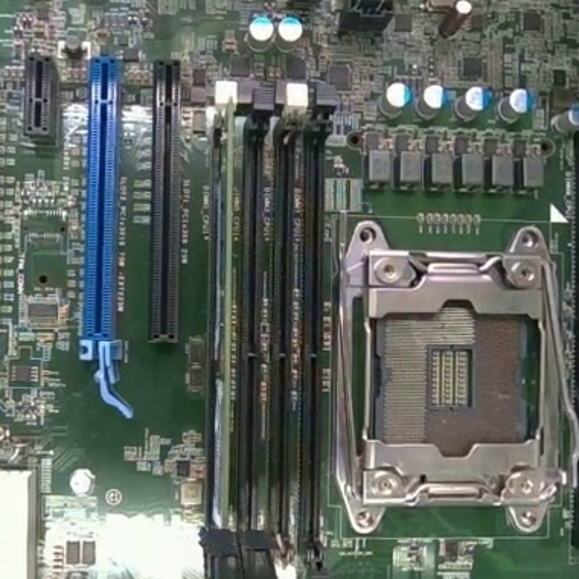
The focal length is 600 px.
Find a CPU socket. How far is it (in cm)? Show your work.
Location: (450, 384)
Edge pixels: (457, 253), (457, 505)
Span in the image = 505 - 253 = 252 px
Physical span ≈ 8.3 cm
Distance = focal length · physical span / span in the image = 600 · 8.3 / 252 = 19.8 cm
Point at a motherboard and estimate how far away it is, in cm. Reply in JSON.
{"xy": [133, 252], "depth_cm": 19.8}
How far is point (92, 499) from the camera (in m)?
0.20
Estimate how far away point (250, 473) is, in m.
0.20
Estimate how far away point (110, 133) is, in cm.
19.2
